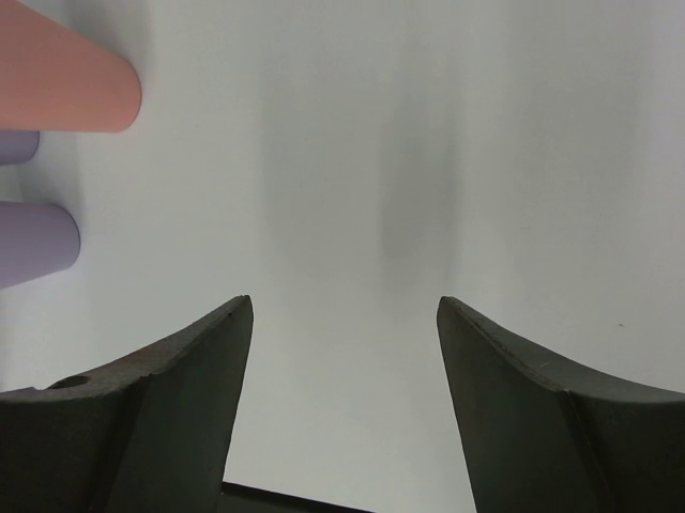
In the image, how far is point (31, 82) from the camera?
0.787ft

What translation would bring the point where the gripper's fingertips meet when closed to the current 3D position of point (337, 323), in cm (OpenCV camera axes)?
(-0.6, 3.0, 15.6)

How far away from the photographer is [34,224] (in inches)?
12.90

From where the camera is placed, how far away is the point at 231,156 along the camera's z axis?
31.1cm

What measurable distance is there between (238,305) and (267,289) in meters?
0.18

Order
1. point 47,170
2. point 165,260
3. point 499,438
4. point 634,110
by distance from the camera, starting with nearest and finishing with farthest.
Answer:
1. point 499,438
2. point 634,110
3. point 165,260
4. point 47,170

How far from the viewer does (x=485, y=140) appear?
25.8 cm

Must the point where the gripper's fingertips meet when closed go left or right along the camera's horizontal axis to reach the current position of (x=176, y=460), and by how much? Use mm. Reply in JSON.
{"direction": "left", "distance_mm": 34}

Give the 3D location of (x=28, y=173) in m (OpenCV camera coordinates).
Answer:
(-0.290, -0.077, 0.376)

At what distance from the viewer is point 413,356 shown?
293 millimetres

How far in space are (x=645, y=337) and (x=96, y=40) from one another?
450 millimetres

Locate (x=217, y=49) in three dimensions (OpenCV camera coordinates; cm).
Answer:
(-9.4, -15.3, 30.3)

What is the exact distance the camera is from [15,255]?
1.016 feet

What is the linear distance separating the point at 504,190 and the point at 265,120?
17.1cm

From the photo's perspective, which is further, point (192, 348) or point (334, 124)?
point (334, 124)

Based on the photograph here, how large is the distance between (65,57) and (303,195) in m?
0.17

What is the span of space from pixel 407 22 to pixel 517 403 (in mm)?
252

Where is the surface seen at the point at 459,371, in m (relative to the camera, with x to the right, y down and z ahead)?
(0.033, 0.034, 0.124)

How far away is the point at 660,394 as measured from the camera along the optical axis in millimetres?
68

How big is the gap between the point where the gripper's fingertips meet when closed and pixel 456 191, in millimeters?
150

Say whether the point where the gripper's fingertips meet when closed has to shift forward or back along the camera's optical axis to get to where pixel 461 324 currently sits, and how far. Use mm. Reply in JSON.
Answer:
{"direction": "back", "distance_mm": 28}

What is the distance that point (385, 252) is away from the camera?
0.29 meters

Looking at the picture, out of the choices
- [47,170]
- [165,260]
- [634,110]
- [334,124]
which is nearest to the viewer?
[634,110]

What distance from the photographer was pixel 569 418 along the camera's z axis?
0.06 meters

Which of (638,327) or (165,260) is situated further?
(165,260)

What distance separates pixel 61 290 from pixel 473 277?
14.40 inches
